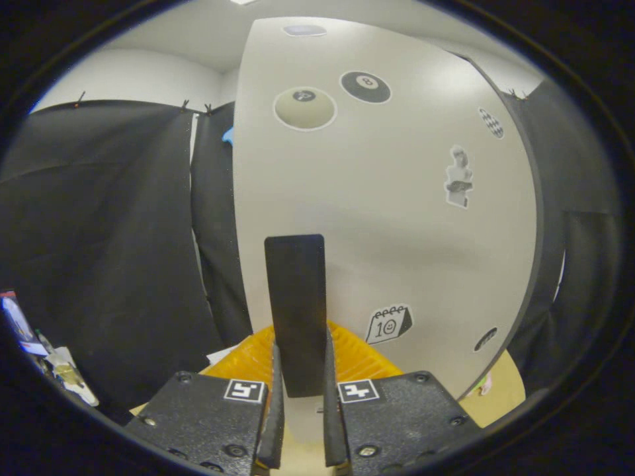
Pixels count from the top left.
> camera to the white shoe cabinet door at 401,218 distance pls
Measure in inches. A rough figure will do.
6 in
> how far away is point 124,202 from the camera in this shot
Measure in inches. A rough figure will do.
25 in
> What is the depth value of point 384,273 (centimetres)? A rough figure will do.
16 cm
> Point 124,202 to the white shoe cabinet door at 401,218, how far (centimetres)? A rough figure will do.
100 cm
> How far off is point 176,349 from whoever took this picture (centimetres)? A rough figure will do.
76 cm
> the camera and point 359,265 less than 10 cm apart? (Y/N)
N
